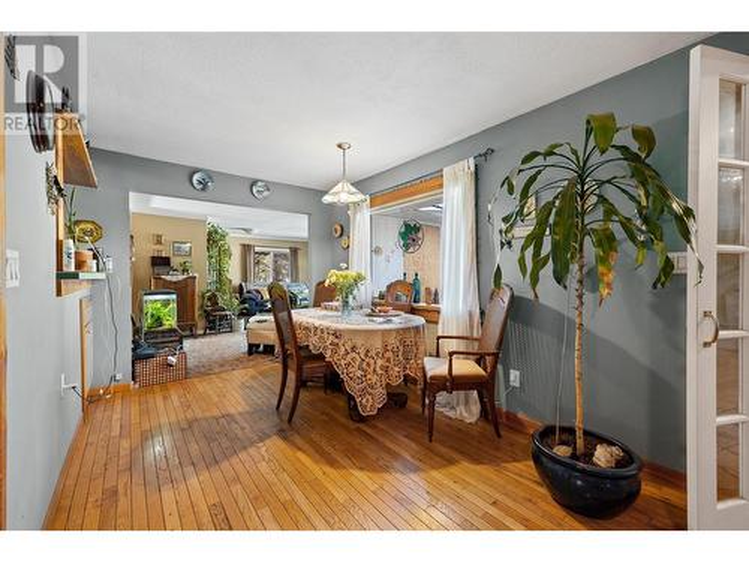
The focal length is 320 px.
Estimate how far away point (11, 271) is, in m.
1.01
